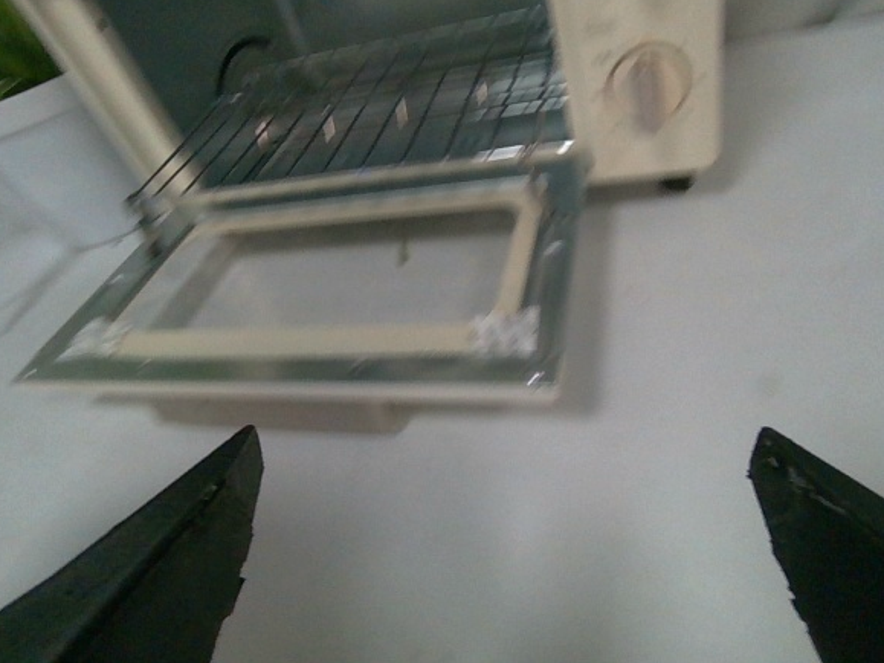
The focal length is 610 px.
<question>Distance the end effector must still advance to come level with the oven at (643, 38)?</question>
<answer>Estimated 21.7 centimetres.</answer>
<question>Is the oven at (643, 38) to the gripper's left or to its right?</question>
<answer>right</answer>
